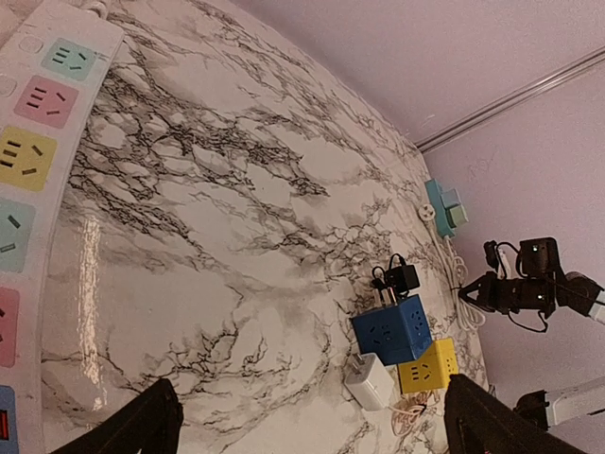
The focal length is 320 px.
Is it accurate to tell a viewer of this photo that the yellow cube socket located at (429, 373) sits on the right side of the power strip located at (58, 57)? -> Yes
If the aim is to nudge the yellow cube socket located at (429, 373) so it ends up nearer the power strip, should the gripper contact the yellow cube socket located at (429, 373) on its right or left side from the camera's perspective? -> Right
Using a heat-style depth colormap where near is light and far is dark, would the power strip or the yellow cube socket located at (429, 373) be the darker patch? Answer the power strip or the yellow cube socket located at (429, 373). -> The yellow cube socket
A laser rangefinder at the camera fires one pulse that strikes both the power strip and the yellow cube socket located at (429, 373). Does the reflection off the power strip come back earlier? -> Yes
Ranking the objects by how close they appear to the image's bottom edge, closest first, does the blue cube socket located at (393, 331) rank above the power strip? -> Yes
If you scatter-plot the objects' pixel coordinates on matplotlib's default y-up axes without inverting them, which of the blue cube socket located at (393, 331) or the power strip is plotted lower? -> The power strip
